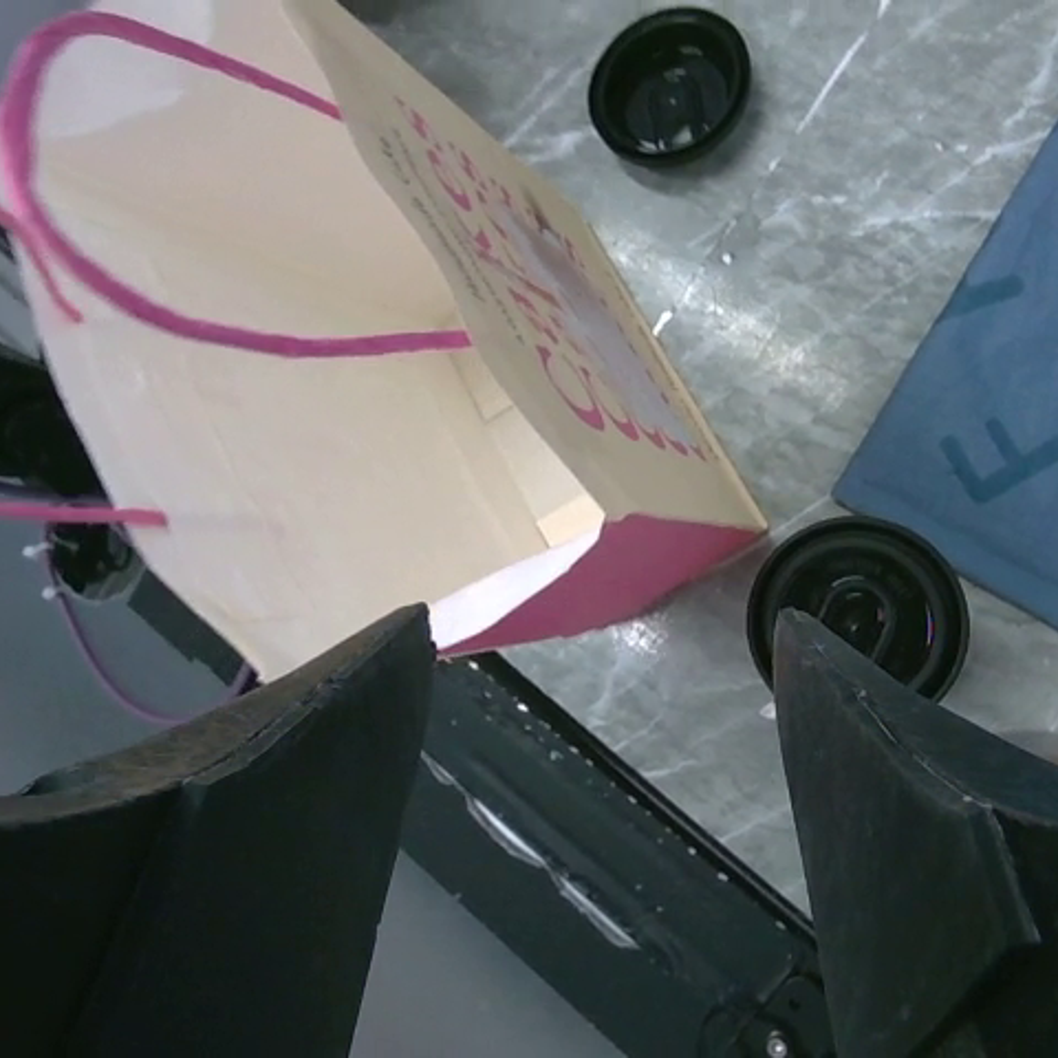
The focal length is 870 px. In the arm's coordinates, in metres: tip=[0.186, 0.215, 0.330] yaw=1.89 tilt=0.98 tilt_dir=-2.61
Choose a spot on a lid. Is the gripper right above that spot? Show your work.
Lid: pixel (668, 89)
Where the gripper would land: (807, 600)
Error right in the image ≈ -0.069 m
Error up in the image ≈ 0.284 m
Image right, in the arm's axes = (cos(yaw), sin(yaw)) = (cos(1.89), sin(1.89)) = (-0.314, 0.949)
Image up, in the arm's axes = (-sin(yaw), cos(yaw)) = (-0.949, -0.314)
Move = error right × image right + error up × image up = -0.069 × (-0.314, 0.949) + 0.284 × (-0.949, -0.314) = (-0.248, -0.155) m
New position = tip + move = (0.186, 0.215) + (-0.248, -0.155) = (-0.062, 0.060) m
Distance to move = √((-0.248)² + (-0.155)²) = 0.292 m
Lined up (within 0.02 m)? 0.292 ≥ 0.02, so no
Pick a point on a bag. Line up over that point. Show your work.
Bag: pixel (463, 430)
Where the gripper would land: (807, 600)
Error right in the image ≈ -0.181 m
Error up in the image ≈ 0.093 m
Image right, in the arm's axes = (cos(yaw), sin(yaw)) = (cos(1.89), sin(1.89)) = (-0.314, 0.949)
Image up, in the arm's axes = (-sin(yaw), cos(yaw)) = (-0.949, -0.314)
Move = error right × image right + error up × image up = -0.181 × (-0.314, 0.949) + 0.093 × (-0.949, -0.314) = (-0.031, -0.201) m
New position = tip + move = (0.186, 0.215) + (-0.031, -0.201) = (0.155, 0.014) m
Distance to move = √((-0.031)² + (-0.201)²) = 0.203 m
Lined up to begin with (within 0.02 m)? 0.203 ≥ 0.02, so no
